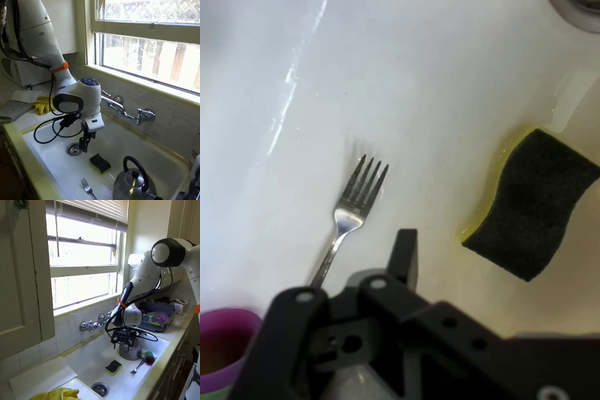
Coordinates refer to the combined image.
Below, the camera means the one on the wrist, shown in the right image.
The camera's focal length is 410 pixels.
Operator: How wide is the wavy sponge at column 535, row 205, so I know how far to open the claw?
Robot: 2.8in
Operator: how far apart the purple cup at column 210, row 355 and the silver fork at column 349, row 216
Robot: 6.4in
Operator: Work out how long the wavy sponge at column 535, row 205 is.
Robot: 4.5in
